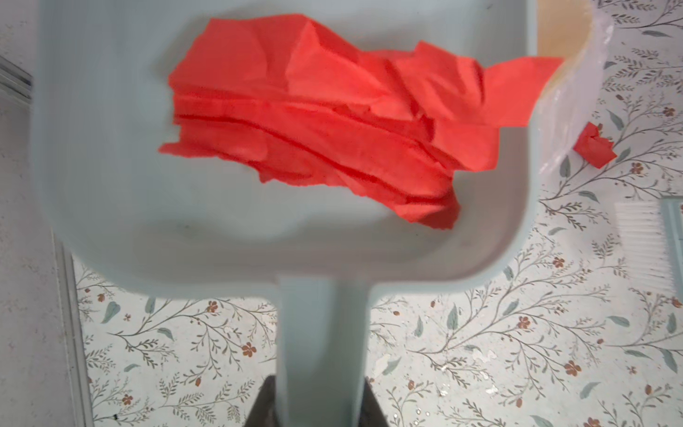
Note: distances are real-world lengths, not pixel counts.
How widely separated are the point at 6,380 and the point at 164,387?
196 millimetres

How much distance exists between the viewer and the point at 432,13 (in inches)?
4.07

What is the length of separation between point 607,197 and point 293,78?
51.9 centimetres

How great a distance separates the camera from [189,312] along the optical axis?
430mm

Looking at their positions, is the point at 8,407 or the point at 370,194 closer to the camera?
the point at 370,194

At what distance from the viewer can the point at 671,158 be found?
0.465m

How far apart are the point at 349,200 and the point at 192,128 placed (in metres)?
0.053

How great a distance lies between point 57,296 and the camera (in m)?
0.470

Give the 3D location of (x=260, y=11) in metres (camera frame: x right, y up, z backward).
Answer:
(-0.025, 0.058, -0.095)

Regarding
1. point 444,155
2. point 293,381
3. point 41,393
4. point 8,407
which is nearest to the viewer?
point 293,381

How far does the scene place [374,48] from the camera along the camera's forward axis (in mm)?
102

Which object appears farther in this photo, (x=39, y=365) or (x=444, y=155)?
(x=39, y=365)

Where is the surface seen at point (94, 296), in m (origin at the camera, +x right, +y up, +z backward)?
(-0.362, -0.114, -0.431)

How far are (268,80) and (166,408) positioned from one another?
18.88 inches

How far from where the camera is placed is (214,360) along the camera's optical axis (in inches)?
16.54

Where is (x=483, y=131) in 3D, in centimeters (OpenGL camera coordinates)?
(4.3, 2.3, -10.0)

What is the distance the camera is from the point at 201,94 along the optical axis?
0.093 m

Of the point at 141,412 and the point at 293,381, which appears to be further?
the point at 141,412

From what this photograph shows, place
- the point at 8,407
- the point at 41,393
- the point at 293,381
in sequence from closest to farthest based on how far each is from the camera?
the point at 293,381 < the point at 8,407 < the point at 41,393

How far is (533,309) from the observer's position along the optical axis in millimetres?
434

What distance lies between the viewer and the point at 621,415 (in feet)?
1.365

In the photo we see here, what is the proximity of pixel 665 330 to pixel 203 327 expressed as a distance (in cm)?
59.5

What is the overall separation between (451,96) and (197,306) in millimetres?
438
